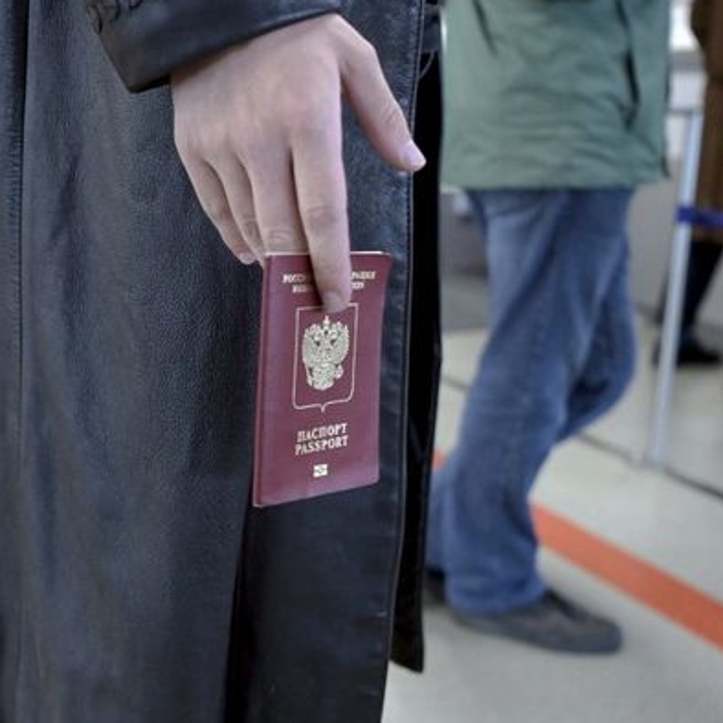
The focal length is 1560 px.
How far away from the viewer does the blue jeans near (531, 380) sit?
Depth: 2.58 m.

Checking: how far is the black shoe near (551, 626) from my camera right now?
Roughly 2.72 m from the viewpoint.

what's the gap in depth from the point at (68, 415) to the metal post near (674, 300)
About 1.93 m.

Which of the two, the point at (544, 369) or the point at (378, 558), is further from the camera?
The point at (544, 369) lies farther out.

